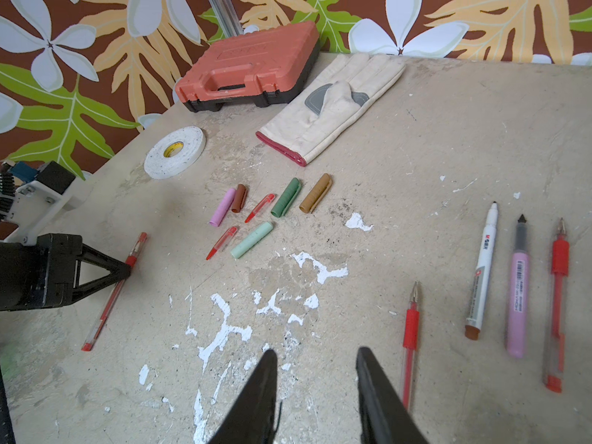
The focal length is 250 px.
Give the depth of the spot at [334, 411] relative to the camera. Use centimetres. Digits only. 19.9
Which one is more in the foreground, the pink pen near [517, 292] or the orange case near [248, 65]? pink pen
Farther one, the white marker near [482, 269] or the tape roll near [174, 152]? tape roll
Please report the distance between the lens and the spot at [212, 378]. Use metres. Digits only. 0.246
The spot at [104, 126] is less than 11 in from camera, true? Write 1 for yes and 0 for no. 0
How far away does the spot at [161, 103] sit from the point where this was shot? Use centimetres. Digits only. 64.6
